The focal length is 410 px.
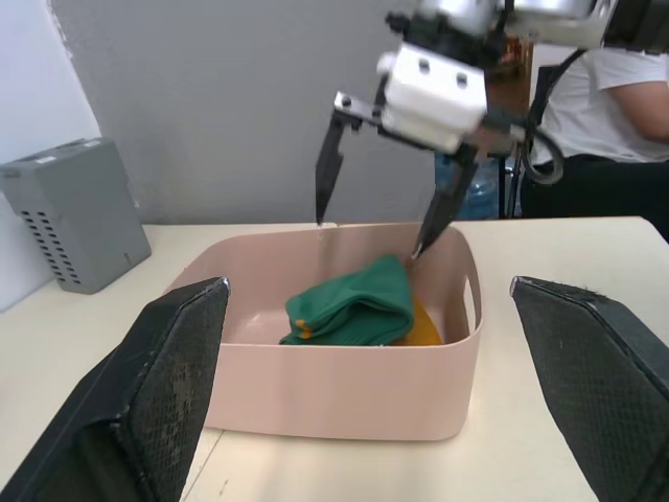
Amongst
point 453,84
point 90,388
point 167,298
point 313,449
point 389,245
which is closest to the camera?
point 90,388

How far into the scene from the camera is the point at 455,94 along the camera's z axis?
7.72 inches

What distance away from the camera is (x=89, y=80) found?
2.418 feet

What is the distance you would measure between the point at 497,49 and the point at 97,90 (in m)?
0.735

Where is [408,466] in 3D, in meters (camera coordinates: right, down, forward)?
(0.052, 0.150, 0.284)

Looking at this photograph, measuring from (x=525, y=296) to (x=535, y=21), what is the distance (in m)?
0.232

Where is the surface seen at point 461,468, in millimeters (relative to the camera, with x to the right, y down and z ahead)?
(87, 147, 277)

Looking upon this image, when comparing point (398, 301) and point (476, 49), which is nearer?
point (476, 49)

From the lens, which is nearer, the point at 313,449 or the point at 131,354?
the point at 131,354

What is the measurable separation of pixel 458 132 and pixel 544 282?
13.3 cm

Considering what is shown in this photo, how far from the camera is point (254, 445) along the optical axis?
0.323 metres

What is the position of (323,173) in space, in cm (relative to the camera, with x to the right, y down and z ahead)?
(-0.6, -5.2, 29.1)

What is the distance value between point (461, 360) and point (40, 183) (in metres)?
0.552

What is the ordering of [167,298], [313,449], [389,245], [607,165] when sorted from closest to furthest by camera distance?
[167,298], [313,449], [389,245], [607,165]

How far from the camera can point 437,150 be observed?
223 mm

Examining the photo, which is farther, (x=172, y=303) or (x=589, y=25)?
(x=589, y=25)

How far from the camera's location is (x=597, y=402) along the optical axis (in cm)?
7.0

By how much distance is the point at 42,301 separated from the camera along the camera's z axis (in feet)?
1.996

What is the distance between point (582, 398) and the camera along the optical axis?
0.074m

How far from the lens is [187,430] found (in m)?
0.073

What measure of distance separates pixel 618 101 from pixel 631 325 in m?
1.102

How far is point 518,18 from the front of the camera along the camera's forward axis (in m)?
0.253

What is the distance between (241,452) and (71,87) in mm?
709
